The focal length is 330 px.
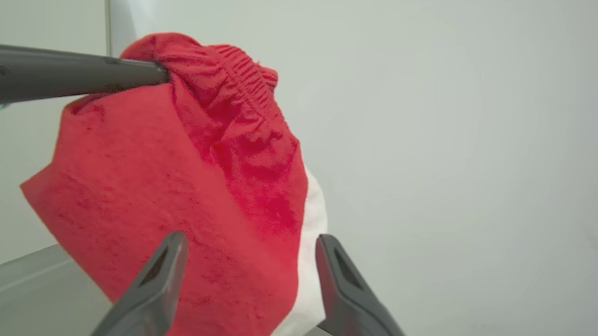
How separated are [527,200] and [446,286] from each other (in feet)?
0.688

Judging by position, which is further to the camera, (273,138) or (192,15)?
(192,15)

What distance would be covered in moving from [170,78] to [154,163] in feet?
0.150

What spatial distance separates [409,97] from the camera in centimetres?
63.2

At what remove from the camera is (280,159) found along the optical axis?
15.4 centimetres

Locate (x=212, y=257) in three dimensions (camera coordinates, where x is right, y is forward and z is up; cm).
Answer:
(-3.4, 12.3, -3.5)

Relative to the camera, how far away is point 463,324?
0.630 meters

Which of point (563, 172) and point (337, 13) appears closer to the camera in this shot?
point (563, 172)

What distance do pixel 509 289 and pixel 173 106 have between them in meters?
0.654

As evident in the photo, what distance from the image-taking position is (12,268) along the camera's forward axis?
1.884 ft

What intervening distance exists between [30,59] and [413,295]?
722 mm

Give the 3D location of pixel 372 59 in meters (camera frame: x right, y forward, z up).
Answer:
(0.132, 0.659, 0.197)

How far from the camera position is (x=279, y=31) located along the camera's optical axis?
0.753 meters

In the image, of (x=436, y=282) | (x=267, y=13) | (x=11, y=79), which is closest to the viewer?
(x=11, y=79)

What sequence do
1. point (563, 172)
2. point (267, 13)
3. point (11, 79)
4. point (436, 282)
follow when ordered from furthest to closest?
point (267, 13), point (436, 282), point (563, 172), point (11, 79)

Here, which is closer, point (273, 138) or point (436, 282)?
point (273, 138)

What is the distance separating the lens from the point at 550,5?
0.518 metres

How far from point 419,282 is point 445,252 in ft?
0.279

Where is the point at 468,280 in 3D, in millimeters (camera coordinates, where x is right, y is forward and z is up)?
(314, 616, -208)

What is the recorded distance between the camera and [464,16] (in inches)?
22.63

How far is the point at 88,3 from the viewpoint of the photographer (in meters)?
0.639

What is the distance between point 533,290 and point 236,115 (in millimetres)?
634

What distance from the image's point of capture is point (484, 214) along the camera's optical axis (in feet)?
1.939
